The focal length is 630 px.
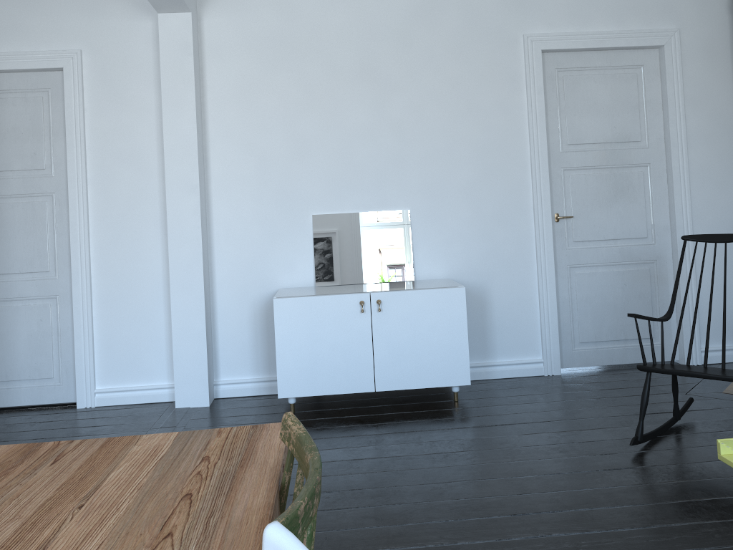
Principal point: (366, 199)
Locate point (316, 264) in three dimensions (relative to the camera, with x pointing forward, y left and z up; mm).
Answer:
(4428, 354, -455)

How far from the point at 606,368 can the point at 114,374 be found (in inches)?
138

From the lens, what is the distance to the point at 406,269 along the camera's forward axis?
14.6 ft

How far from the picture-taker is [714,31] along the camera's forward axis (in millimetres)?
4700

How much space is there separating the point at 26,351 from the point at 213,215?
159cm

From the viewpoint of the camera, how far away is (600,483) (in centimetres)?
273

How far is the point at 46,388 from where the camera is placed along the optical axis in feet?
14.4

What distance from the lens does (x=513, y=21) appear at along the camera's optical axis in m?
4.61

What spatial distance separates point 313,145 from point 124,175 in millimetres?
1339

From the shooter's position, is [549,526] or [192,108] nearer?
[549,526]

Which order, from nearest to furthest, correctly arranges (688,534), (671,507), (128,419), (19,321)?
(688,534) < (671,507) < (128,419) < (19,321)

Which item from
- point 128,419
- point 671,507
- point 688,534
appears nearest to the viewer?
point 688,534

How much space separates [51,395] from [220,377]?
1175mm

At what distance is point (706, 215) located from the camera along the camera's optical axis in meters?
4.65

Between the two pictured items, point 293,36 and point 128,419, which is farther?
point 293,36

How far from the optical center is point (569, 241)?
4.65 metres

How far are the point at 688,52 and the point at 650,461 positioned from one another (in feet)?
10.1

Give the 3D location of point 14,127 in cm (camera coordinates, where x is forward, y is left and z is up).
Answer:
(442, 247, 50)

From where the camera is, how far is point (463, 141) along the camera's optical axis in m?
4.56

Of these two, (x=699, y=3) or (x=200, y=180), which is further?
(x=699, y=3)

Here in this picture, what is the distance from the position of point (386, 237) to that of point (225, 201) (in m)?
1.17

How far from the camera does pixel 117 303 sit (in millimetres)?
4377

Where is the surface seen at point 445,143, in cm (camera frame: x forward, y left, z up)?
(455, -57, 41)
